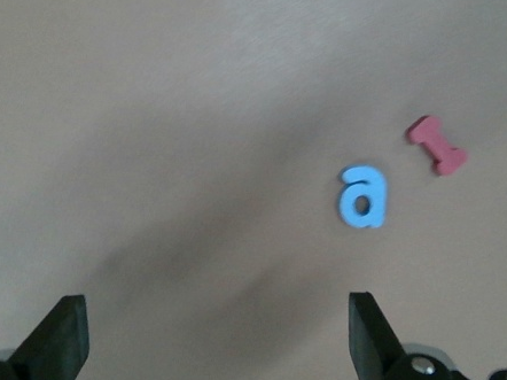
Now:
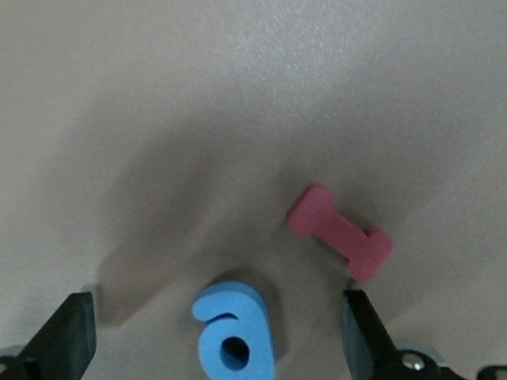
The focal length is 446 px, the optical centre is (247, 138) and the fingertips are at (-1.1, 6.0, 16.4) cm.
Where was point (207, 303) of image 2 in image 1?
[352, 172]
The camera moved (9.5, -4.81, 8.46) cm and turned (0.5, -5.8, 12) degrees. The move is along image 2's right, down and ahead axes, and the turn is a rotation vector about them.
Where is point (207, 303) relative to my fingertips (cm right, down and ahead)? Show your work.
Same point in image 1: (352, 172)
Lens distortion: small
Without the rotation = (352, 172) rotated by (-0.5, 5.8, -12) degrees = (406, 149)
Disparity in x = 406 - 207 = 199 px
Pixels from centre = 406 - 247 = 159 px
Depth = (focal length * move right - pixels from centre * move ahead) / disparity = (446 * 9.5 - 159 * 8.46) / 199 = (4237 - 1345.14) / 199 = 2891.86 / 199 = 14.5 cm
Right of the camera = (x - centre x) * depth / focal length = (207 - 247) * 14.5 / 446 = -1.3 cm
Down from the camera = (y - centre y) * depth / focal length = (303 - 138) * 14.5 / 446 = 5.4 cm
From the fingertips = (right, down, depth) - fingertips = (-1.3, 5.4, 14.5) - (-1.1, 6.0, 16.4) = (-0.2, -0.6, -1.9) cm
Between the fingers? yes
